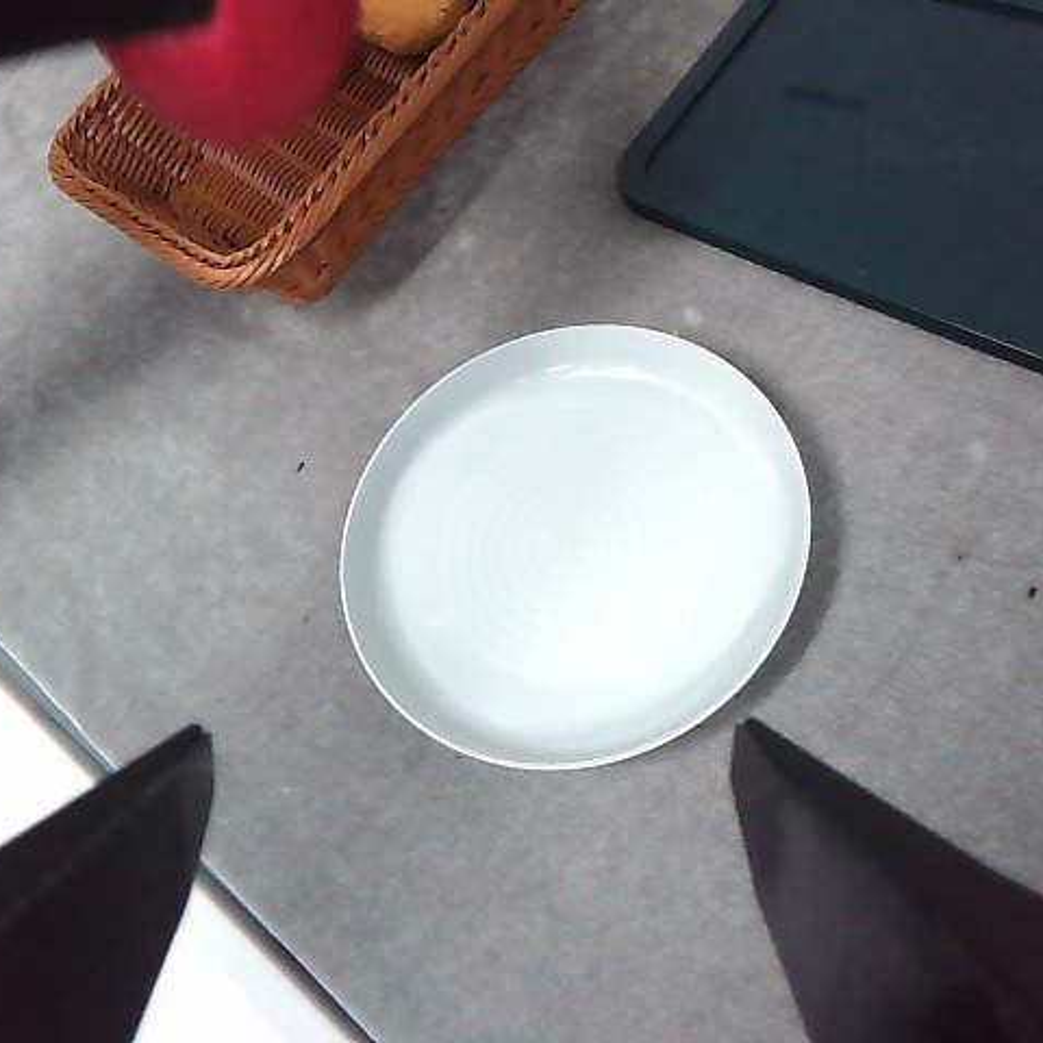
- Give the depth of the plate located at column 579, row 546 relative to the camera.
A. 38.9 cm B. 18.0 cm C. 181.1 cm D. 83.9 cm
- A.
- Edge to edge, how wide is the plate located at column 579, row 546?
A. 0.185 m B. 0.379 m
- A.
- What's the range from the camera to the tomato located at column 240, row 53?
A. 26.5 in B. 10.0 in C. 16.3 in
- B.
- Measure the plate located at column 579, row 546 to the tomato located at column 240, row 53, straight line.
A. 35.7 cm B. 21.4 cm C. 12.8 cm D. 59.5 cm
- B.
